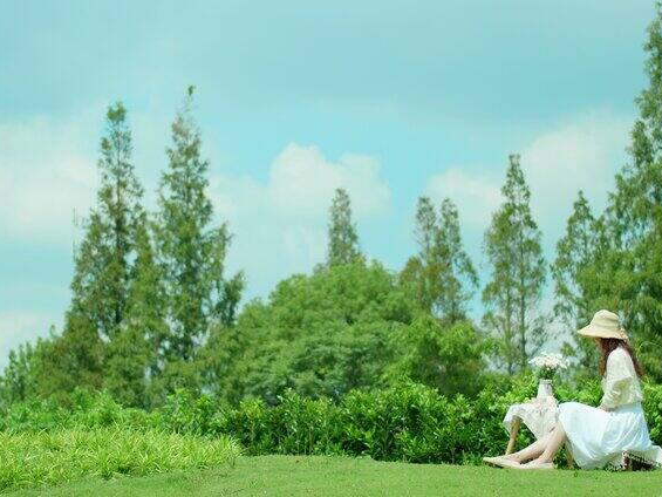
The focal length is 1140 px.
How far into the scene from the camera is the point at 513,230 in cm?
3655

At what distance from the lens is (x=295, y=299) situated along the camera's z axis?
164 ft

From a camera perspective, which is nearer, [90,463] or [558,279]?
[90,463]

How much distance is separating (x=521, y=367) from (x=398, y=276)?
1542 cm

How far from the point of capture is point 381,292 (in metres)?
49.2

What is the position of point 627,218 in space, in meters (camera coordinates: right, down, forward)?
(7.95, -0.80, 30.41)

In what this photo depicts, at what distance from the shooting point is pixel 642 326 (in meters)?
29.2

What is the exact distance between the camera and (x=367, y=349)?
46.7m

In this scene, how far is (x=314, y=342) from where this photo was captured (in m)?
47.2

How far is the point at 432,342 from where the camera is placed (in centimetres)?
3608

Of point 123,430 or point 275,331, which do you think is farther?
point 275,331

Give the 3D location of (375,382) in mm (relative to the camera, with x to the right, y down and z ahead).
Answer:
(1765, 5319, 45219)

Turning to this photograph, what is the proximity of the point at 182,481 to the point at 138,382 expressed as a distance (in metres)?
23.9

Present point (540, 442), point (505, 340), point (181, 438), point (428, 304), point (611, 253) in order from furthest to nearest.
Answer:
1. point (428, 304)
2. point (505, 340)
3. point (611, 253)
4. point (181, 438)
5. point (540, 442)

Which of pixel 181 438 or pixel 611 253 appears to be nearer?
pixel 181 438

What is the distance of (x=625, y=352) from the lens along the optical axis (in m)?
11.7

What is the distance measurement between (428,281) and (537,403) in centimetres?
3163

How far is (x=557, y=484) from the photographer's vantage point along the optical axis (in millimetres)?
10426

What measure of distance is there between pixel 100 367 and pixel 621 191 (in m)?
17.3

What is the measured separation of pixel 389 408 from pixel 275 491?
5303 mm

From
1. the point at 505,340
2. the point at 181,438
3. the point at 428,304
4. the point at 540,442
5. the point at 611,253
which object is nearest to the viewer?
the point at 540,442

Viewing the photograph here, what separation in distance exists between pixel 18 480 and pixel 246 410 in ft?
15.2

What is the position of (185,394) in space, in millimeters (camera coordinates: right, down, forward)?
(-2415, 2426, 19054)
